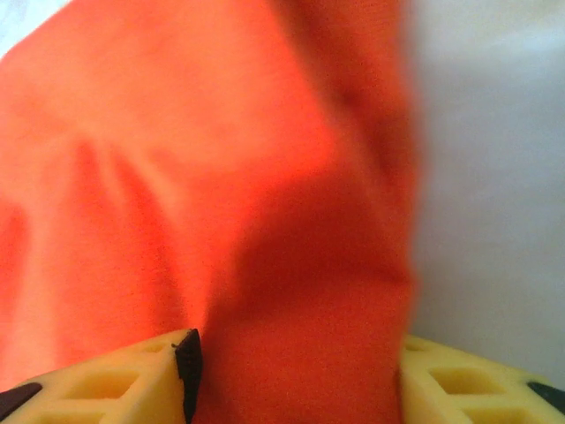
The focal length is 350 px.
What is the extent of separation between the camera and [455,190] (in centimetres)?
8.6

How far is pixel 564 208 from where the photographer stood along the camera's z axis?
74mm

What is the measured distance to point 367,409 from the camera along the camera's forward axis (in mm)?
76

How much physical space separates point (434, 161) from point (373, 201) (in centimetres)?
1.9

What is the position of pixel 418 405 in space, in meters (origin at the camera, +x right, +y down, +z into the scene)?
(0.024, 0.034, 0.062)

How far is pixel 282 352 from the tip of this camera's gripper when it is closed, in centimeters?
0.8

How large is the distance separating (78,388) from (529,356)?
0.094m

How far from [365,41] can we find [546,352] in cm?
8.9

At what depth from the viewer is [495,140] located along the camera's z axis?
0.269ft

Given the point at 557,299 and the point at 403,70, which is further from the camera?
the point at 403,70

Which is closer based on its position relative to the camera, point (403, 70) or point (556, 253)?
point (556, 253)

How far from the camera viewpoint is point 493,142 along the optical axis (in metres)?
0.082

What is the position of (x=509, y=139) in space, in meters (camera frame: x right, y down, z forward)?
(0.053, -0.018, 0.080)

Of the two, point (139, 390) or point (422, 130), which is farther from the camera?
point (422, 130)

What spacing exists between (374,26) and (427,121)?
32mm

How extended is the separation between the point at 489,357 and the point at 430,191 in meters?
0.042

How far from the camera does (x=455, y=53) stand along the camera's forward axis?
8.8 cm

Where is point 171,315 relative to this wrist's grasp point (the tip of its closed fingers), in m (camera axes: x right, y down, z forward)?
(-0.038, -0.002, 0.022)

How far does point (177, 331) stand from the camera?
0.088 metres

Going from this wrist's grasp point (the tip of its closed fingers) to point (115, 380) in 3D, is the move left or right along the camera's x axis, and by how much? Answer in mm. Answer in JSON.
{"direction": "left", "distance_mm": 36}

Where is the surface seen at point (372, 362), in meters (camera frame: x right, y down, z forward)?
(0.021, 0.033, 0.079)

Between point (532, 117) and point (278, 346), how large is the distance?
0.080 m

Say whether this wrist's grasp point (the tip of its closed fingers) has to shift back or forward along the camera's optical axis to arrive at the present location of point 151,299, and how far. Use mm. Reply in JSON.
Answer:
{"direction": "forward", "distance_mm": 27}

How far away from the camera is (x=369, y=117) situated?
9.6 centimetres

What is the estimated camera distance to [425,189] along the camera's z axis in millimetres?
90
